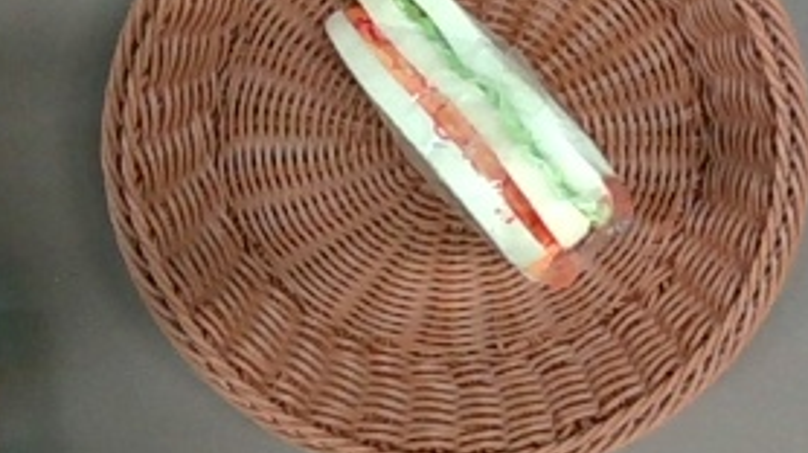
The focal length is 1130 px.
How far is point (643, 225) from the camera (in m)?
0.521
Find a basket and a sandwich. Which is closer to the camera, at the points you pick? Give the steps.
Basket: at (295, 256), depth ≈ 52.4 cm
Sandwich: at (469, 111), depth ≈ 42.8 cm
Comparison: 42.8 < 52.4
Closer to the camera: sandwich
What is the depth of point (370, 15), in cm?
46.5
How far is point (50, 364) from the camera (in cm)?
55.1
